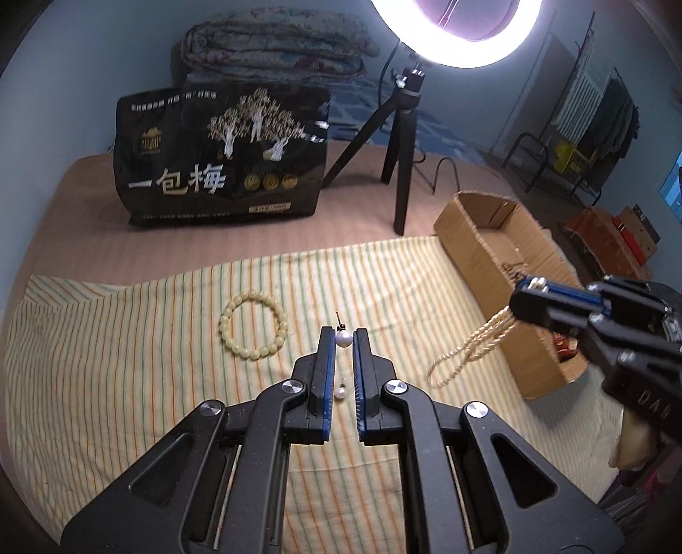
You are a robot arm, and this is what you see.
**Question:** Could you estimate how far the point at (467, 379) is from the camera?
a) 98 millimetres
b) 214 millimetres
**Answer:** b

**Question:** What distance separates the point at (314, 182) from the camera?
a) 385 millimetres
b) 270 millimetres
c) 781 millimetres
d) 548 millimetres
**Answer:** b

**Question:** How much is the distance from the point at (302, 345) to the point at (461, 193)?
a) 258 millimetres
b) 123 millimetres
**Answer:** a

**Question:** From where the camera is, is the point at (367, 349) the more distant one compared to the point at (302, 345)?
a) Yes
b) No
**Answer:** b

